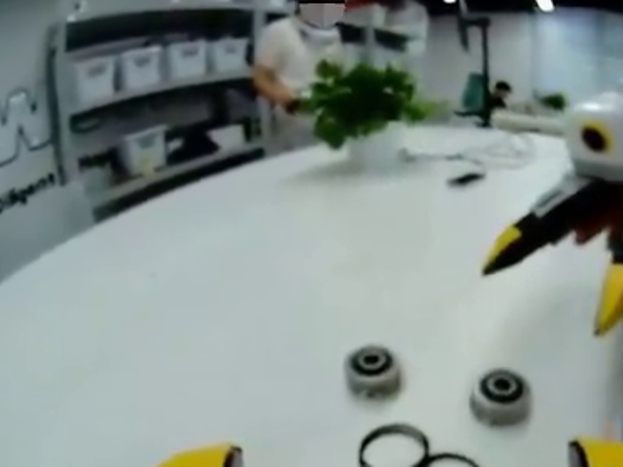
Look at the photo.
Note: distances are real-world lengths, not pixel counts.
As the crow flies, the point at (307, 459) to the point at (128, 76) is 2267 millimeters.
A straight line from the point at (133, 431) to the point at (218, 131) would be 2567 millimeters long.
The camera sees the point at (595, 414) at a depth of 162 millimeters.
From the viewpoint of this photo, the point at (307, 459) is 193 millimeters away.
